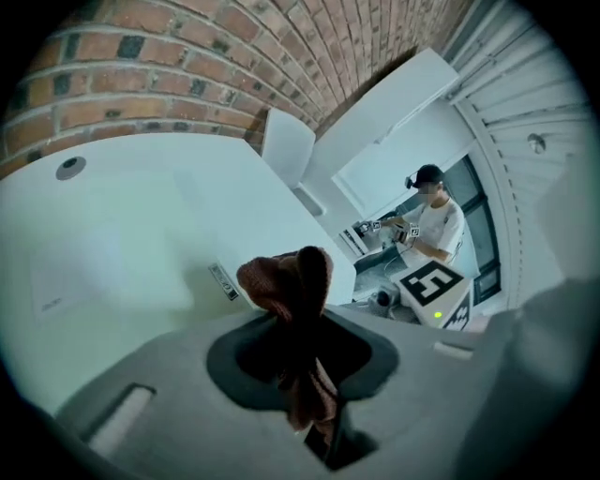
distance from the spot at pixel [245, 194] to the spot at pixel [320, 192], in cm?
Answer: approximately 72.8 cm
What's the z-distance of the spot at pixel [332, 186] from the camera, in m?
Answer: approximately 0.893 m
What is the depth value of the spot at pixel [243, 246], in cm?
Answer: approximately 22.5 cm
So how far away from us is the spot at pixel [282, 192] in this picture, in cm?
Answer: approximately 39.4 cm
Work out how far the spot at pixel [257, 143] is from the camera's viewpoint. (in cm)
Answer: approximately 55.1 cm
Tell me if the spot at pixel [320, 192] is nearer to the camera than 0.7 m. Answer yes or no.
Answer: no
